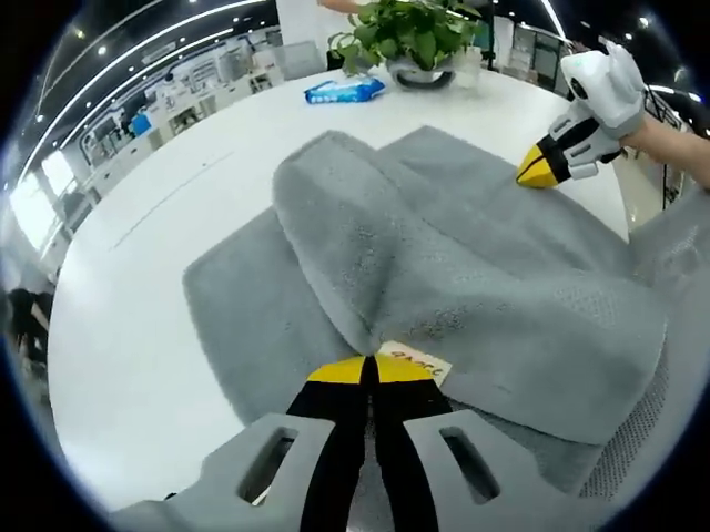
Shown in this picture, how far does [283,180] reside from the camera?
170mm

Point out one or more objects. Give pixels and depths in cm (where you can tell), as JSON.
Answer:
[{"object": "white table", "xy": [144, 278]}, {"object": "grey towel", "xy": [444, 278], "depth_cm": 14.2}, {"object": "blue packet", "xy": [346, 91], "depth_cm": 40.8}, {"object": "potted plant", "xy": [411, 39]}]

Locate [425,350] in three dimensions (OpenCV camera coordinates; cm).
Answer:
(3.5, 5.2, 12.3)

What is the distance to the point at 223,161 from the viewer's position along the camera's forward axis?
12.59 inches

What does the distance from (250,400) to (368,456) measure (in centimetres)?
7.8

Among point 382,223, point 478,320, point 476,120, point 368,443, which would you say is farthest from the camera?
point 476,120

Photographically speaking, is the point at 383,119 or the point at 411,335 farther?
the point at 383,119

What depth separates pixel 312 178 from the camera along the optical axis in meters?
0.173

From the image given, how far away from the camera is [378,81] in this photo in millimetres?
436

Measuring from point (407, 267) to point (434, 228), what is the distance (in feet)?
0.129

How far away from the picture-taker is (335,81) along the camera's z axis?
464mm

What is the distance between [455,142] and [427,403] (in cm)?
30.8

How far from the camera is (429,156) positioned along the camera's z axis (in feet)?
0.816

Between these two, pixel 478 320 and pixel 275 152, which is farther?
pixel 275 152

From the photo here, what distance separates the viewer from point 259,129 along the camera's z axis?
1.282 ft

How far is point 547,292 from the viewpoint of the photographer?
120 mm

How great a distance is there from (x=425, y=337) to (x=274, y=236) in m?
0.146

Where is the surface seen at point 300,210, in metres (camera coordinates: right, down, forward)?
(-0.047, -0.036, 0.165)
